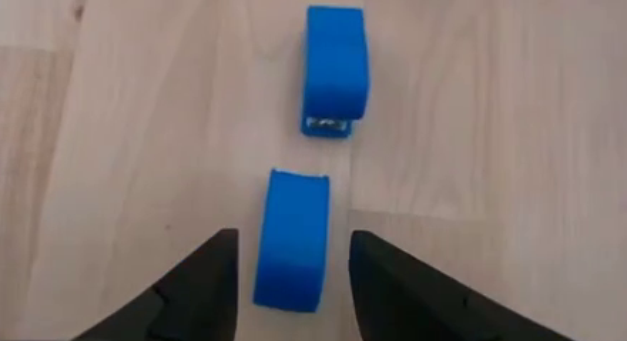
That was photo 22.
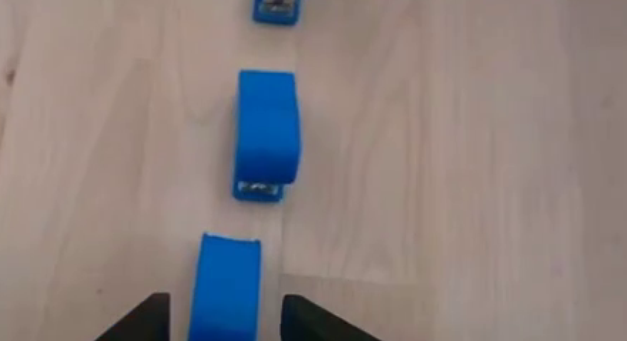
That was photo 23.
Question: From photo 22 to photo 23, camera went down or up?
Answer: Up

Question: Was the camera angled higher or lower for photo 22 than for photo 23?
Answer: Lower

